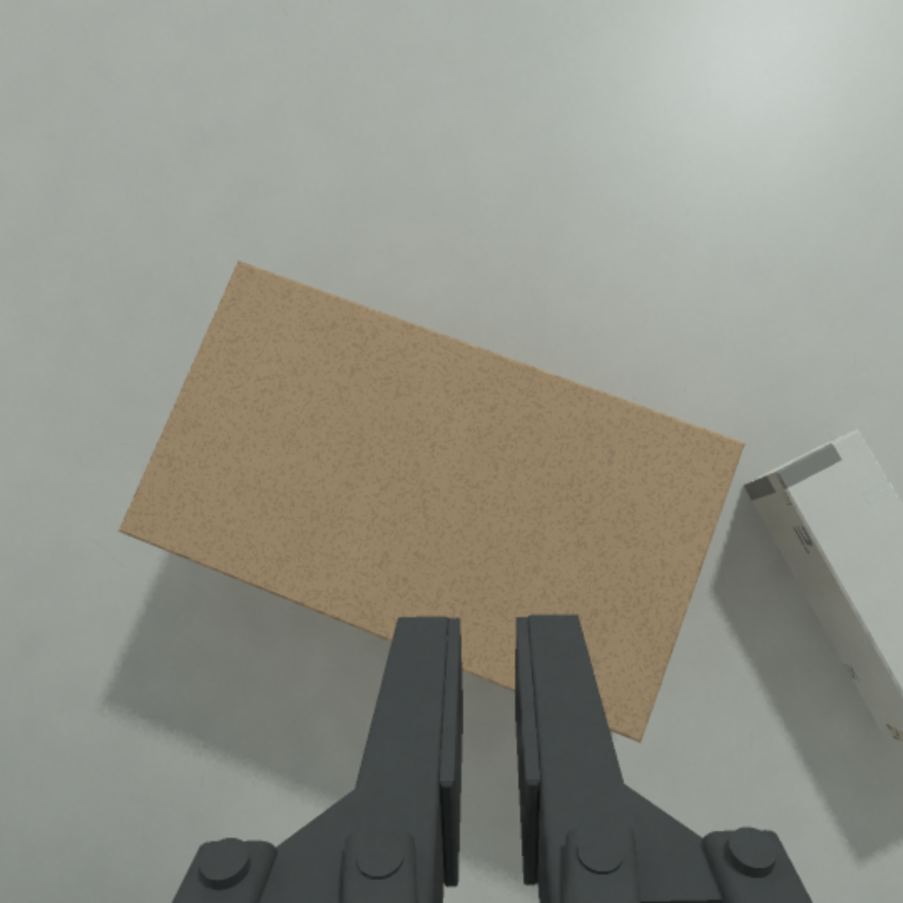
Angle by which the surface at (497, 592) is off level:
0°
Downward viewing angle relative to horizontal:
79°
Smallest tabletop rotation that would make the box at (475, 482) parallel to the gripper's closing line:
22°
